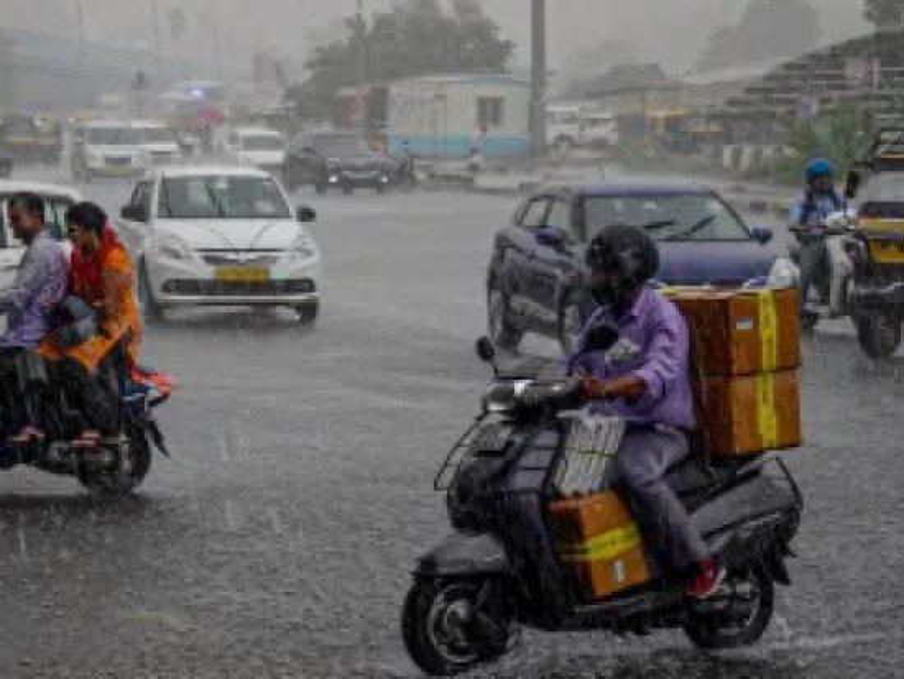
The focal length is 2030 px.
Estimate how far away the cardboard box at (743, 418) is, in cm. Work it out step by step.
Edges: (699, 413), (801, 413)
True span ≈ 35.6 cm
Apparent span = 801 - 699 = 102 px
Distance from the camera = focal length * true span / apparent span = 2030 * 35.6 / 102 = 708.5 cm
